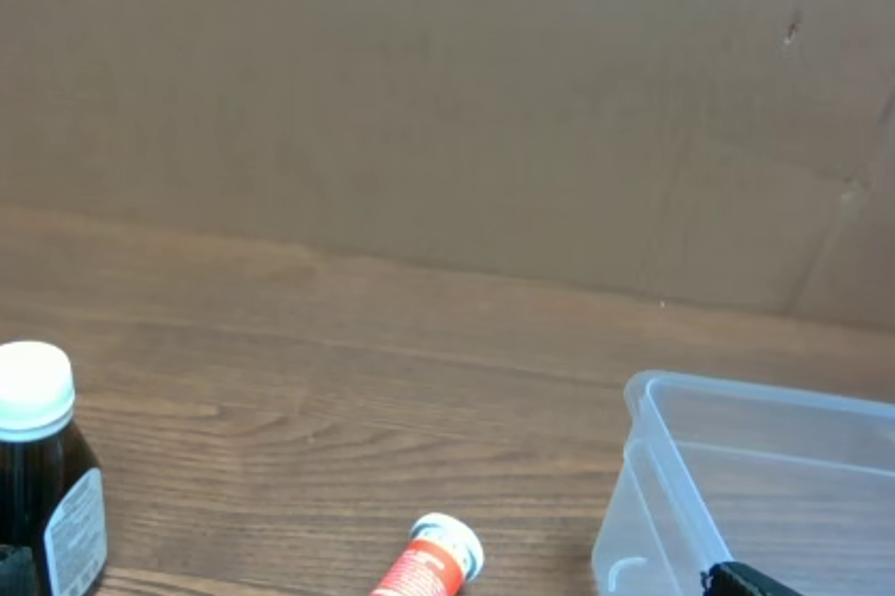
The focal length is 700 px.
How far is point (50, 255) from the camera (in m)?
0.537
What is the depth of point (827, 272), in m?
0.604
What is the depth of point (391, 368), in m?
0.460
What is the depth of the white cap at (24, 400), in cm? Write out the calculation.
Physical size ≈ 3.3 cm
Edge pixels: (17, 342), (29, 441)
Apparent size = √((29 - 17)² + (441 - 342)²) = 100 px
Depth = focal length × physical size / apparent size = 700 × 3.3 / 100 = 23.1 cm
